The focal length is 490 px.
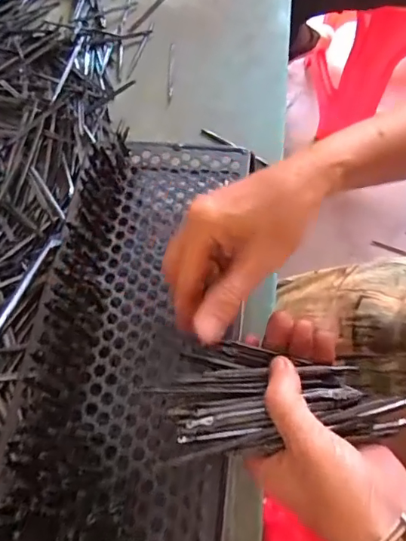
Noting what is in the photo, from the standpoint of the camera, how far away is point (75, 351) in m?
0.374

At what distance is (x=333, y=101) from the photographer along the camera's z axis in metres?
1.118

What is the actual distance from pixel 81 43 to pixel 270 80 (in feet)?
0.772

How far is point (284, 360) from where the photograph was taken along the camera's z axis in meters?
0.315

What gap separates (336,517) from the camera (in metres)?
0.285

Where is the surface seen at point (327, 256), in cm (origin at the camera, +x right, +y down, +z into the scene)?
(29.0, -3.5, 112.9)

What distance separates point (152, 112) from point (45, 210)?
161 millimetres

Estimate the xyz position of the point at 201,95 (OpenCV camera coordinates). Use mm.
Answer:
(-2, -208, 556)

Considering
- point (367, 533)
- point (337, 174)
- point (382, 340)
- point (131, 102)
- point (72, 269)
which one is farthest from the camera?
point (131, 102)

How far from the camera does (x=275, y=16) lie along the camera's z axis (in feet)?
1.929

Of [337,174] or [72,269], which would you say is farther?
[72,269]

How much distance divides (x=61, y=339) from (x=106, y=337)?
3.1cm

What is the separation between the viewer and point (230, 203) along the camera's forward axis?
12.03 inches

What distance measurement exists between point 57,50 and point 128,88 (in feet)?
0.369

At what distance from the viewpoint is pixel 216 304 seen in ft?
1.025

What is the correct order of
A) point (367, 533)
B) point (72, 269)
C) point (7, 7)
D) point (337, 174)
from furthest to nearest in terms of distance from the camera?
1. point (7, 7)
2. point (72, 269)
3. point (337, 174)
4. point (367, 533)

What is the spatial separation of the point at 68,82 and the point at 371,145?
377 millimetres

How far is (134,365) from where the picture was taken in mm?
369

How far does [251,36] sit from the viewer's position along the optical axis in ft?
1.910

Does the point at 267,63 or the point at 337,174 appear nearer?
the point at 337,174

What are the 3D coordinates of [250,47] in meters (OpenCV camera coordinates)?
(0.059, -0.282, 0.578)

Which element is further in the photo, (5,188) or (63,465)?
(5,188)

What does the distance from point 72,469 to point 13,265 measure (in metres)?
0.198
